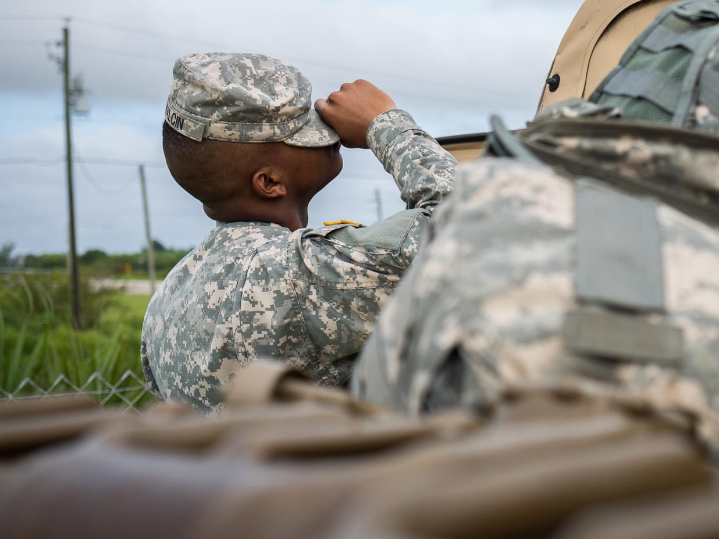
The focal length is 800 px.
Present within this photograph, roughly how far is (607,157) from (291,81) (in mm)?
1783

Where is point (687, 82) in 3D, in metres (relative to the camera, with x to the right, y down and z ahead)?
(0.56, -0.32, 1.35)

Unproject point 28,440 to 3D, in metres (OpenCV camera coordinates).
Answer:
(-0.30, 0.15, 0.73)

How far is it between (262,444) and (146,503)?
0.10 meters

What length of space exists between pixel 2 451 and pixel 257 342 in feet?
5.35

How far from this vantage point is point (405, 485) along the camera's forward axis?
557 mm

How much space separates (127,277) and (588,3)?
89.3 feet

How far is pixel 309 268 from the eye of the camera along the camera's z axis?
7.63ft

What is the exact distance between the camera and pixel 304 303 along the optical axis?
235cm

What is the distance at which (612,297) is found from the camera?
0.88 meters

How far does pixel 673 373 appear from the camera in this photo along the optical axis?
0.88m

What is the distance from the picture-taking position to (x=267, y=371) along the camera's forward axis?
3.05 feet

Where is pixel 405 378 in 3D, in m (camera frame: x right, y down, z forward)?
(0.06, 0.14, 1.02)

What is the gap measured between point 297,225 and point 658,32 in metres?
1.56

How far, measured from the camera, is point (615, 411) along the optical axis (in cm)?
73

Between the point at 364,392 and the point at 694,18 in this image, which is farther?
the point at 694,18

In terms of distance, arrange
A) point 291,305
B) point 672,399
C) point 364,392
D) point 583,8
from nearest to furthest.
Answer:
point 672,399 → point 364,392 → point 291,305 → point 583,8

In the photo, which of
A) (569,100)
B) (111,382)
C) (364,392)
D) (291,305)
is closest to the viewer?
(364,392)

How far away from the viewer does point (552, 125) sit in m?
1.23

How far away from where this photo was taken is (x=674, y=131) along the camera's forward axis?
1.18 metres

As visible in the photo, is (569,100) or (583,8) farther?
(583,8)

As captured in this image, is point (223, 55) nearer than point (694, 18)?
No

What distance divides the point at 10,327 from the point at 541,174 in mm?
5129
